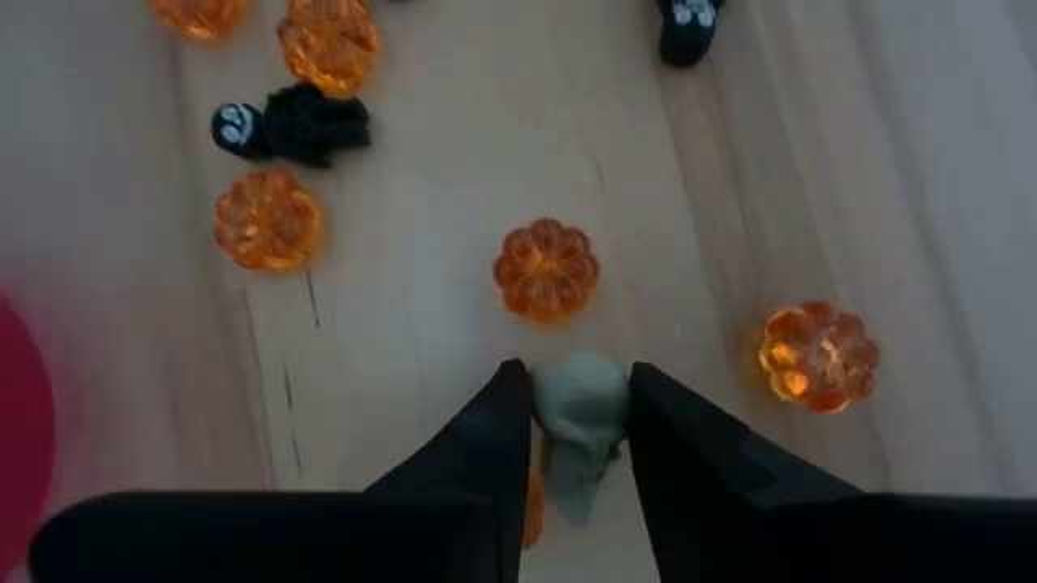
Looking from the camera, where would a wedge on the orange Halloween decoration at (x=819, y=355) stop it from drifting sideways into the orange pumpkin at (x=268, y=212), right or left? -> Left
Which side of the orange Halloween decoration, right or left as the camera sees it, would you poke so that it slides closer to the orange pumpkin? -> Right
